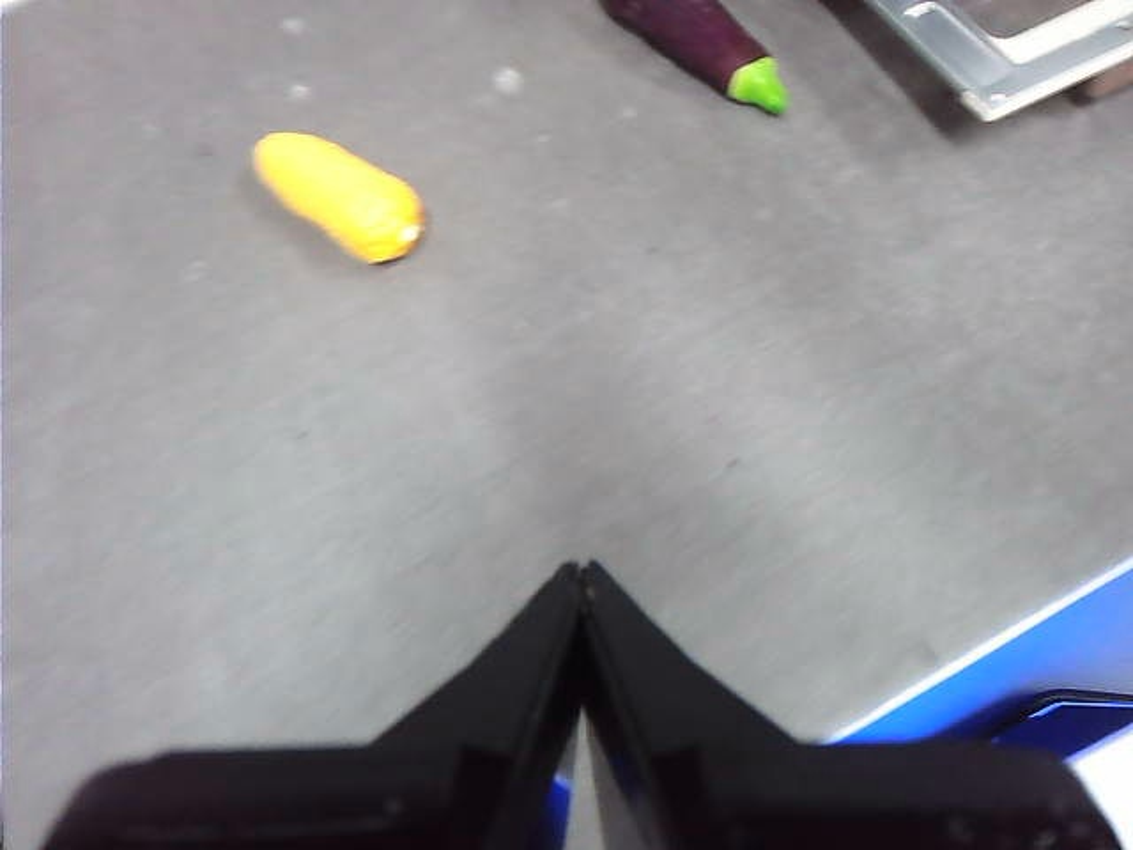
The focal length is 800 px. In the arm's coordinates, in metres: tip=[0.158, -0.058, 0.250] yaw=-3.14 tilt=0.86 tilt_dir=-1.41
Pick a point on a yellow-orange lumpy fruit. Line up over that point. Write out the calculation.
Yellow-orange lumpy fruit: at (339, 197)
Where the gripper would land: (692, 767)
Offset right in the picture ≈ -0.175 m
Offset up in the picture ≈ 0.296 m
Picture right, in the arm's axes = (cos(yaw), sin(yaw)) = (cos(-3.14), sin(-3.14)) = (-1.000, -0.002)
Picture up, in the arm's axes = (-sin(yaw), cos(yaw)) = (0.002, -1.000)
Move = offset right * picture right + offset up * picture up = -0.175 * (-1.000, -0.002) + 0.296 * (0.002, -1.000) = (0.176, -0.296) m
New position = tip + move = (0.158, -0.058) + (0.176, -0.296) = (0.334, -0.354) m
Distance to move = sqrt(0.176^2 + (-0.296)^2) = 0.344 m
Lined up before moving (within 0.02 m)? 0.344 >= 0.02, so no
